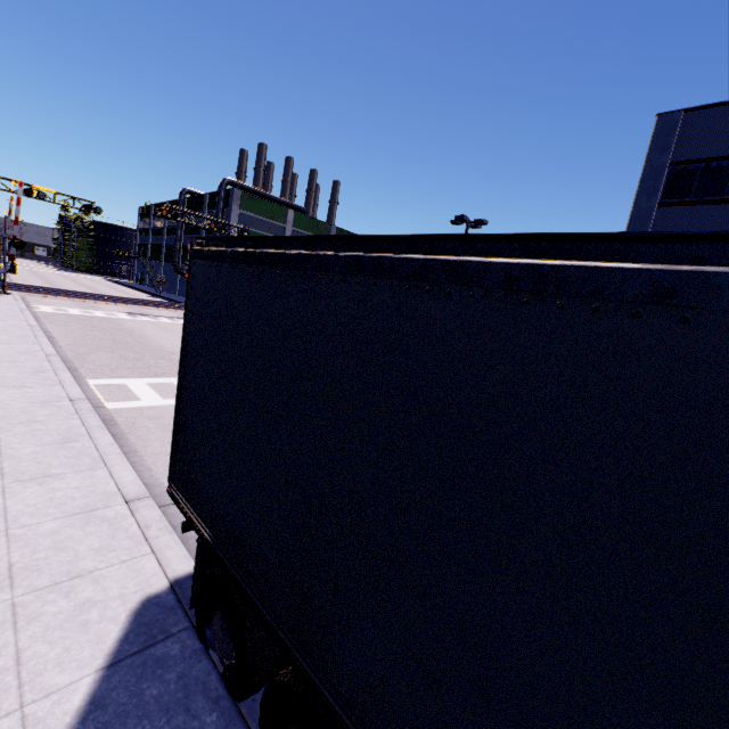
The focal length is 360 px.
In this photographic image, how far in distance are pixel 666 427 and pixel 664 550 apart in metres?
0.39

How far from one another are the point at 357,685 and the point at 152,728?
6.45ft

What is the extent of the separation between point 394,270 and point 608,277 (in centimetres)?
96

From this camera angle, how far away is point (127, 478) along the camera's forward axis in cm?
591

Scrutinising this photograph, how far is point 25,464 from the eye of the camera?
5867 millimetres

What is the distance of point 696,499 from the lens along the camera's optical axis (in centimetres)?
110

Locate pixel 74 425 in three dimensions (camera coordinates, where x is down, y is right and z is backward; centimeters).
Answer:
(125, -596, -750)

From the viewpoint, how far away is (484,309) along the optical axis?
5.16 feet

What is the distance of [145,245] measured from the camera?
2756 inches

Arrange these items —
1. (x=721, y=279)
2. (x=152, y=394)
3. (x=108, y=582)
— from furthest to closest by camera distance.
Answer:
1. (x=152, y=394)
2. (x=108, y=582)
3. (x=721, y=279)

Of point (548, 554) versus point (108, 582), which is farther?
point (108, 582)

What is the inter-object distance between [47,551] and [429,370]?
517 cm

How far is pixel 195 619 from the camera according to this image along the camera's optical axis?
370 centimetres

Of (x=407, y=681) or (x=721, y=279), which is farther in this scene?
(x=407, y=681)

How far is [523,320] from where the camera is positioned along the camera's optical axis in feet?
4.78

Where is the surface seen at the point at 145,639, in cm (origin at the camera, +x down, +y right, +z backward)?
(259, -207, -343)

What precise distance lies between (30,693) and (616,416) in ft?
14.9

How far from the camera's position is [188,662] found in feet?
10.8

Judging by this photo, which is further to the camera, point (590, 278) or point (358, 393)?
point (358, 393)

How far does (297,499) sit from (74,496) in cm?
481

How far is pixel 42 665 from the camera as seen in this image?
3066 mm

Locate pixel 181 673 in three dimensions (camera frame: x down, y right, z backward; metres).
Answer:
(2.71, -1.60, -3.20)

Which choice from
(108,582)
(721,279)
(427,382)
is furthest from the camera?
(108,582)
